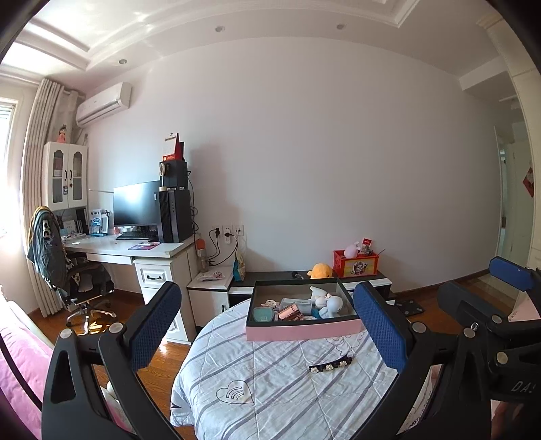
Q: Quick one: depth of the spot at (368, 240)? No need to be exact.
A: 5 ft
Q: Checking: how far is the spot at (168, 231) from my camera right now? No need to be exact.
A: 4 ft
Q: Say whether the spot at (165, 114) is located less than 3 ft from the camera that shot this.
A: no
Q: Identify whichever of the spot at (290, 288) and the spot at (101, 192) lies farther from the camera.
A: the spot at (101, 192)
